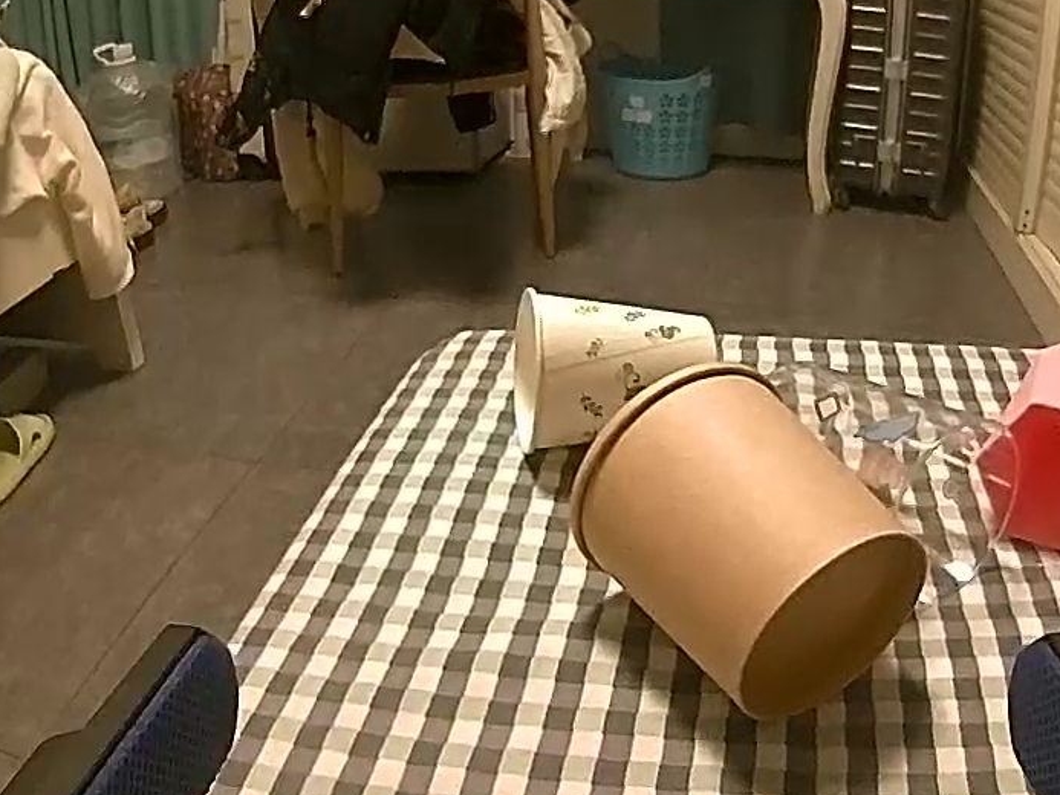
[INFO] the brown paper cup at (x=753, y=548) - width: 7.4 centimetres
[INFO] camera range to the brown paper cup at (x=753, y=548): 25.9 centimetres
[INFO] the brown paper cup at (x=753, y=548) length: 11.6 centimetres
